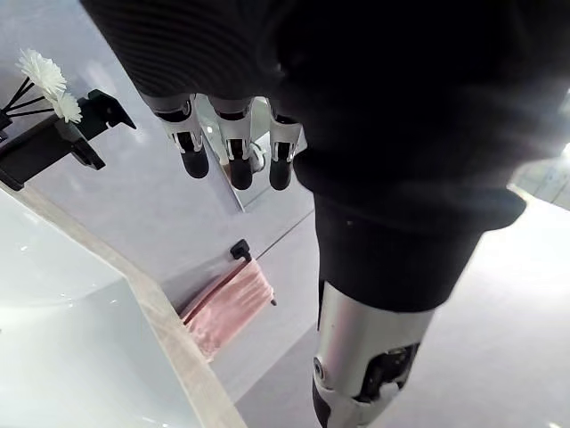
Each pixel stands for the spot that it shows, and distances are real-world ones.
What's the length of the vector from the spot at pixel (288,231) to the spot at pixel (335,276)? About 825 mm
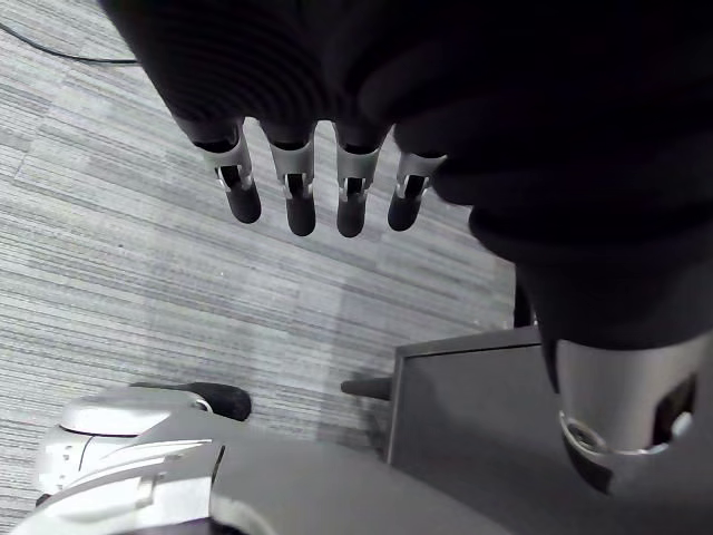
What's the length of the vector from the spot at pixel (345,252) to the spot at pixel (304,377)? About 258 mm
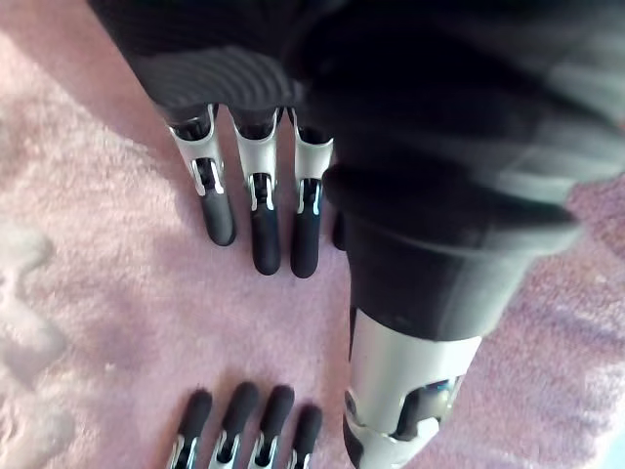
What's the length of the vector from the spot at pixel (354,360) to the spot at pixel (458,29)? About 90 mm
